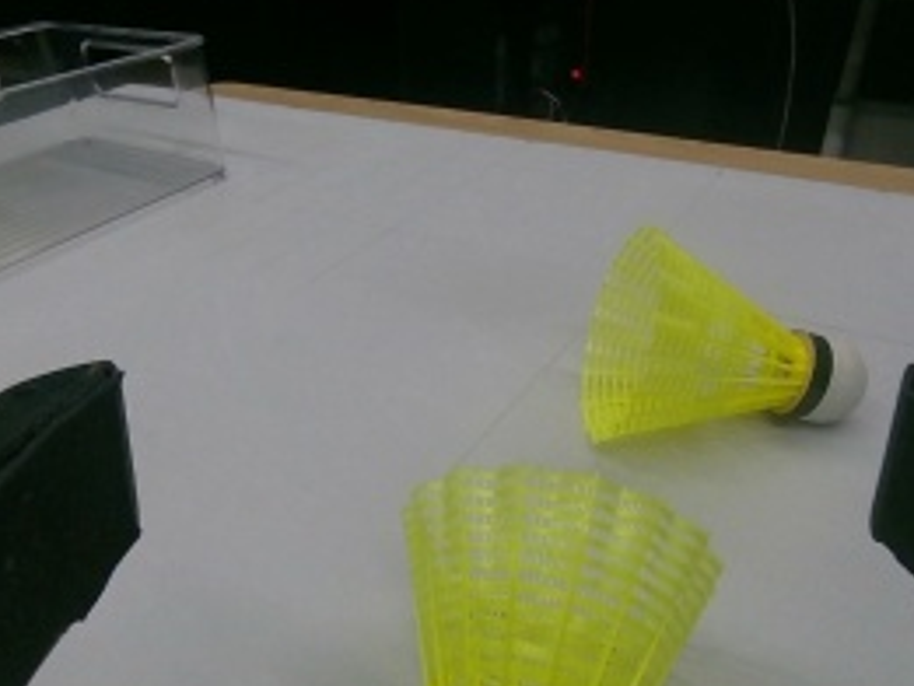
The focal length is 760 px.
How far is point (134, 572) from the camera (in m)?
0.20
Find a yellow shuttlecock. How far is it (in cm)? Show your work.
Pixel: (562, 568)
Opposite edges: (418, 626), (691, 626)
Apparent size = 691 − 418 = 273 px
Actual size ≈ 4.9 cm
Distance = focal length × actual size ÷ apparent size = 760 × 4.9 ÷ 273 = 13.6 cm
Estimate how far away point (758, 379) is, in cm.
21.8
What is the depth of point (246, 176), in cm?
44.4
